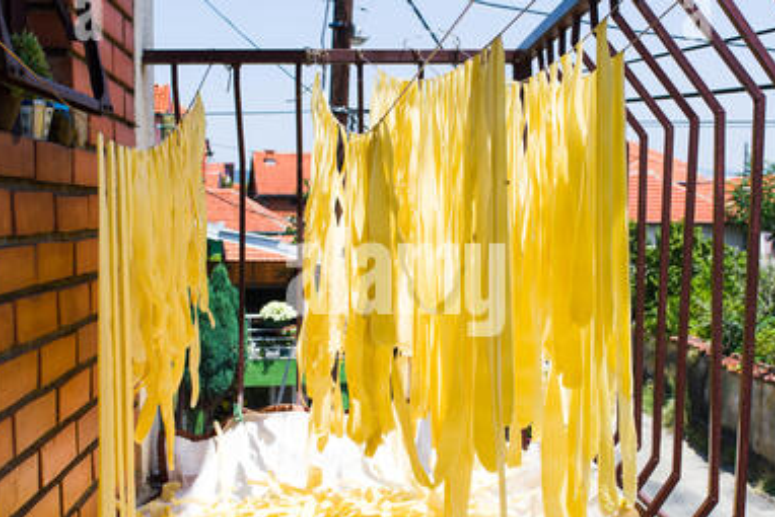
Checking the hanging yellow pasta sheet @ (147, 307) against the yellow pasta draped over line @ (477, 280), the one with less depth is the yellow pasta draped over line.
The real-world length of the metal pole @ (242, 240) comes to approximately 0.9m.
